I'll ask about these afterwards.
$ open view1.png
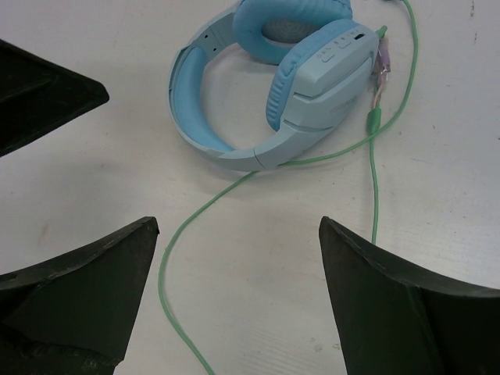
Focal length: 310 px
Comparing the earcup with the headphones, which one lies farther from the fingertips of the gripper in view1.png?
earcup

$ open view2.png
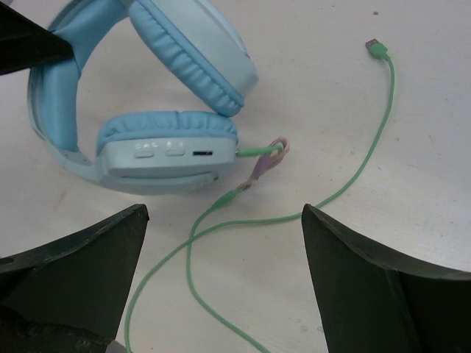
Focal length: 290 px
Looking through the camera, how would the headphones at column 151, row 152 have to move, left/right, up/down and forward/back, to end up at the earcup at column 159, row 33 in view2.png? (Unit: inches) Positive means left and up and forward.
-0.3, 2.9, -0.3

